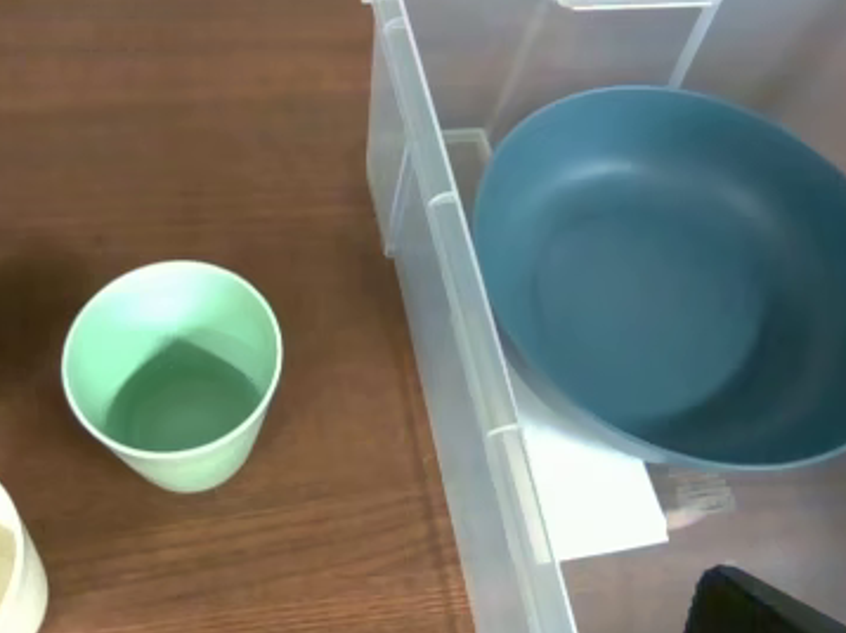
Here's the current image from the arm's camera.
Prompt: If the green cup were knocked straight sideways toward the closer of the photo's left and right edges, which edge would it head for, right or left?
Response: Left

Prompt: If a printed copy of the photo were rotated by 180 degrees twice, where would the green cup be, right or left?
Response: Left

